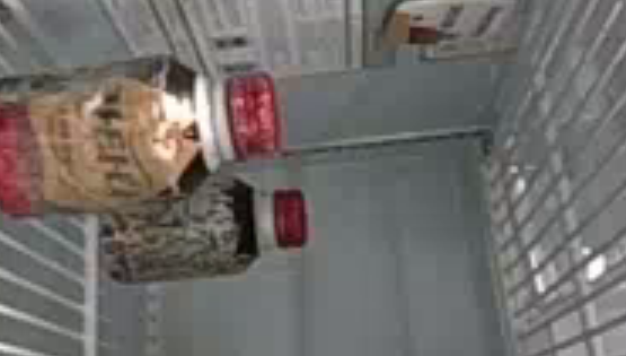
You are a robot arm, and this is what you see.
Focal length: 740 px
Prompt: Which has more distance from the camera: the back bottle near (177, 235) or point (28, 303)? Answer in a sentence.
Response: Of the pair point (28, 303) and the back bottle near (177, 235), the one farther out is the back bottle near (177, 235).

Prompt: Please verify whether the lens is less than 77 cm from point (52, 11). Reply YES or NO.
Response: YES

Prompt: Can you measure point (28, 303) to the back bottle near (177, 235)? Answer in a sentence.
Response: The Euclidean distance from point (28, 303) to the back bottle near (177, 235) measures 10.0 cm.

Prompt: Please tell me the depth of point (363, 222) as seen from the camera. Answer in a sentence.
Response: In this image, the depth of point (363, 222) is roughly 62.5 cm.

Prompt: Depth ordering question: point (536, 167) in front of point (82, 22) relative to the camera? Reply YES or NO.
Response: NO

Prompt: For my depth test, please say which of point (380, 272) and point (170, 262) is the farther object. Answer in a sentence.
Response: Of the two, point (380, 272) and point (170, 262), the farther is point (380, 272).

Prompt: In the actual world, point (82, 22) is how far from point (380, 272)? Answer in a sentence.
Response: The distance from point (82, 22) to point (380, 272) is 32.4 cm.

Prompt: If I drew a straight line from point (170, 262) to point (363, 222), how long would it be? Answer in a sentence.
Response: The 3D distance between point (170, 262) and point (363, 222) comes to 21.6 cm.

